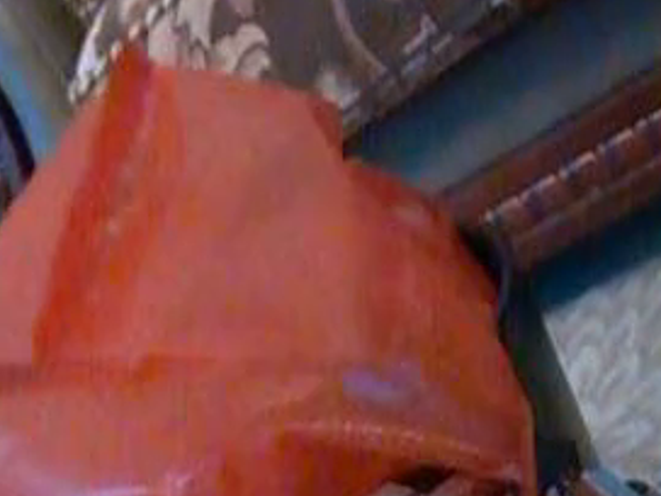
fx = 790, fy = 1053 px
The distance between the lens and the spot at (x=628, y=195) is twenty-eight inches.
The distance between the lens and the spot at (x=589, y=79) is twenty-eight inches.
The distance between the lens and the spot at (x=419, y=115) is thirty inches.
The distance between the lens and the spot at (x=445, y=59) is twenty-six inches.
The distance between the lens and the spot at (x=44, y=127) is thirty-five inches.
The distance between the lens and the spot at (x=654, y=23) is twenty-six inches.
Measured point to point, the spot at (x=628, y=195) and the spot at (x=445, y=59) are eight inches apart.
